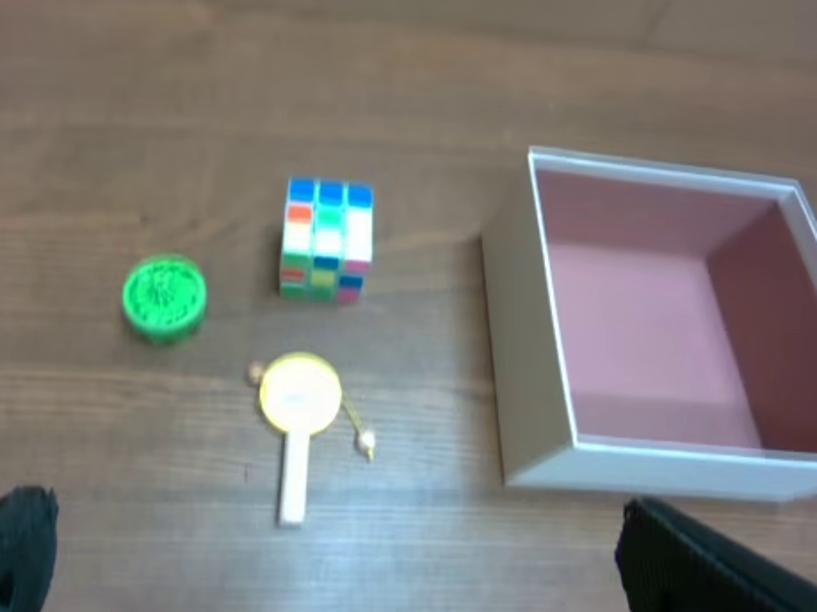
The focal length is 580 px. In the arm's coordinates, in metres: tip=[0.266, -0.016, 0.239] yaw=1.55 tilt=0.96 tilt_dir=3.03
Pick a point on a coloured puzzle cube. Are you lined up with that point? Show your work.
Coloured puzzle cube: pixel (328, 214)
Spot straight below the gripper: (272, 591)
Error right in the image ≈ 0.019 m
Error up in the image ≈ 0.214 m
Image right, in the arm's axes = (cos(yaw), sin(yaw)) = (cos(1.55), sin(1.55)) = (0.021, 1.000)
Image up, in the arm's axes = (-sin(yaw), cos(yaw)) = (-1.000, 0.021)
Move = error right * image right + error up * image up = 0.019 * (0.021, 1.000) + 0.214 * (-1.000, 0.021) = (-0.214, 0.023) m
Target = tip + move = (0.266, -0.016) + (-0.214, 0.023) = (0.052, 0.007) m
Distance to move = sqrt((-0.214)^2 + 0.023^2) = 0.215 m
Lined up (within 0.02 m)? 0.215 >= 0.02, so no
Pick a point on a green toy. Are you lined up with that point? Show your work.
Green toy: pixel (166, 289)
Spot straight below the gripper: (272, 591)
Error right in the image ≈ -0.080 m
Error up in the image ≈ 0.170 m
Image right, in the arm's axes = (cos(yaw), sin(yaw)) = (cos(1.55), sin(1.55)) = (0.021, 1.000)
Image up, in the arm's axes = (-sin(yaw), cos(yaw)) = (-1.000, 0.021)
Move = error right * image right + error up * image up = -0.080 * (0.021, 1.000) + 0.170 * (-1.000, 0.021) = (-0.172, -0.076) m
Target = tip + move = (0.266, -0.016) + (-0.172, -0.076) = (0.094, -0.092) m
Distance to move = sqrt((-0.172)^2 + (-0.076)^2) = 0.188 m
Lined up (within 0.02 m)? 0.188 >= 0.02, so no
